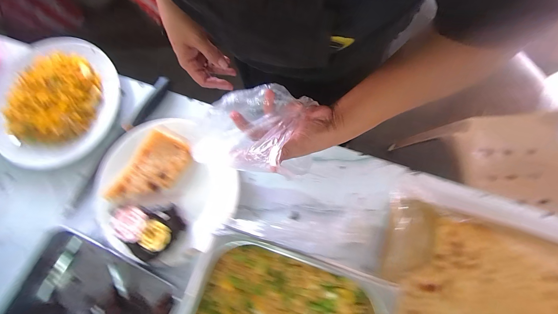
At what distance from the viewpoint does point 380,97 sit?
0.284m

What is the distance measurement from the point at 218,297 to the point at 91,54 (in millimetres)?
528

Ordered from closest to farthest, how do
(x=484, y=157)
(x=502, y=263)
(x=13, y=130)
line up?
(x=502, y=263) → (x=13, y=130) → (x=484, y=157)

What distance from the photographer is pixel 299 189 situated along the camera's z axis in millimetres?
442

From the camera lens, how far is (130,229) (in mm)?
366

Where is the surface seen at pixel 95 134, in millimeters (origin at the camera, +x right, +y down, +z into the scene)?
(-347, -43, 444)

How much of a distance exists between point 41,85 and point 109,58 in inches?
4.97

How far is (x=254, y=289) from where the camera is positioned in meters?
0.358

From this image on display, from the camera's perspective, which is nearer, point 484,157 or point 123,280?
point 123,280

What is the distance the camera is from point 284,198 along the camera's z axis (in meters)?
0.438

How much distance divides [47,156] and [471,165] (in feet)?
3.378

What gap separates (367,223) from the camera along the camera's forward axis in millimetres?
404

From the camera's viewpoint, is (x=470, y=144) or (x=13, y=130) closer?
(x=13, y=130)

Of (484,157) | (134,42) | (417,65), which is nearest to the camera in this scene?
(417,65)

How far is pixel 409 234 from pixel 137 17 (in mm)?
1769

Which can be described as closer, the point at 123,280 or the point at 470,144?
the point at 123,280

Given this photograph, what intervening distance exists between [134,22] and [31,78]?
122.1 cm

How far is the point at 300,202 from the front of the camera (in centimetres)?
43.5

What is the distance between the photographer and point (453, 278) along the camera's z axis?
14.79 inches

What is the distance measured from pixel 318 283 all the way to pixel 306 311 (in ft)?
0.139

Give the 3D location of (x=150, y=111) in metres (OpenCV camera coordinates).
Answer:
(-0.252, -0.089, 0.460)

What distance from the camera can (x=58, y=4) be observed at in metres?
1.206

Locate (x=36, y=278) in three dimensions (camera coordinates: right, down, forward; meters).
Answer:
(-0.405, 0.202, 0.392)
